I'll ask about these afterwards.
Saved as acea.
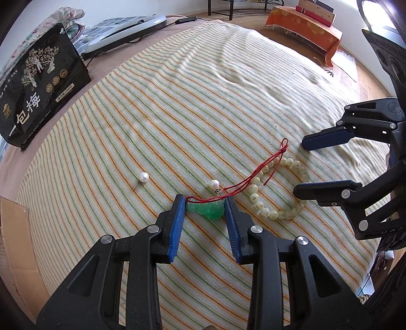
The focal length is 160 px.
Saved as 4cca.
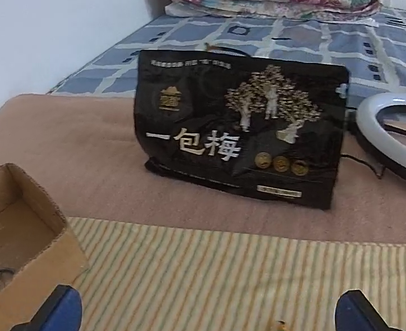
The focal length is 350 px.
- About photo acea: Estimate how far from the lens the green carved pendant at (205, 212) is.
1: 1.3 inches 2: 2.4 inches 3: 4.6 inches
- 3
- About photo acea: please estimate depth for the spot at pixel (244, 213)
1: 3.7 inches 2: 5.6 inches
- 1
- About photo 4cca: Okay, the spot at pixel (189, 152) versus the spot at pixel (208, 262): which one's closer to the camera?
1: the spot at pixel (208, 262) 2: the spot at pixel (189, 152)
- 1
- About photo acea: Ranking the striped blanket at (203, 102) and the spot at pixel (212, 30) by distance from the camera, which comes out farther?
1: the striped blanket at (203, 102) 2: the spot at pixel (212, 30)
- 2
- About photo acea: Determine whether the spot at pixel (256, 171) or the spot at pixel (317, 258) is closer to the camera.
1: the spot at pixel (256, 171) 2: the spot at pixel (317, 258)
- 2
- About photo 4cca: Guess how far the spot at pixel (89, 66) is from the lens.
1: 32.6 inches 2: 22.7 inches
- 1
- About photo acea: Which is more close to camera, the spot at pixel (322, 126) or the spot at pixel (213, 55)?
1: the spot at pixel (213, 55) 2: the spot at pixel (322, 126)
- 2
